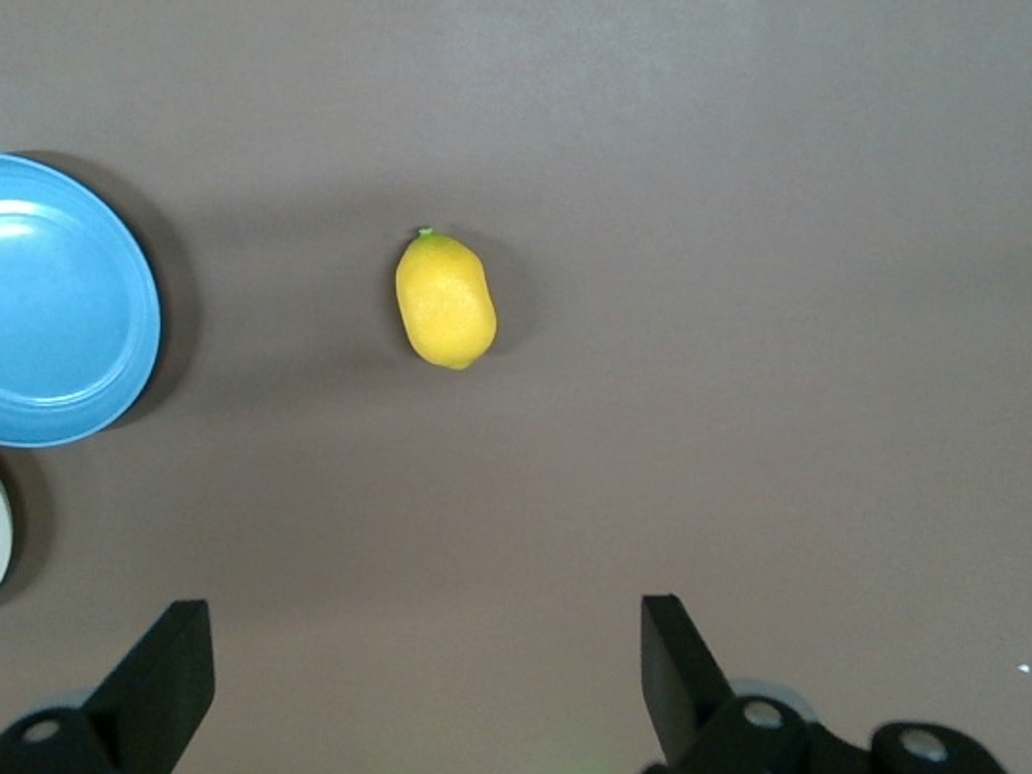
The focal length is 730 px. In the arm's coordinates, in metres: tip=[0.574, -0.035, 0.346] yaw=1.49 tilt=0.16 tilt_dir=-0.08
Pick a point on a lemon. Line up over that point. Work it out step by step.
Lemon: pixel (444, 299)
Spot straight below the gripper: (453, 307)
Offset right in the picture ≈ -0.005 m
Offset up in the picture ≈ 0.005 m
Picture right, in the arm's axes = (cos(yaw), sin(yaw)) = (cos(1.49), sin(1.49)) = (0.081, 0.997)
Picture up, in the arm's axes = (-sin(yaw), cos(yaw)) = (-0.997, 0.081)
Move = offset right * picture right + offset up * picture up = -0.005 * (0.081, 0.997) + 0.005 * (-0.997, 0.081) = (-0.005, -0.005) m
New position = tip + move = (0.574, -0.035) + (-0.005, -0.005) = (0.569, -0.040) m
Distance to move = sqrt((-0.005)^2 + (-0.005)^2) = 0.007 m
Already lined up (within 0.02 m)? 0.007 < 0.02, so yes
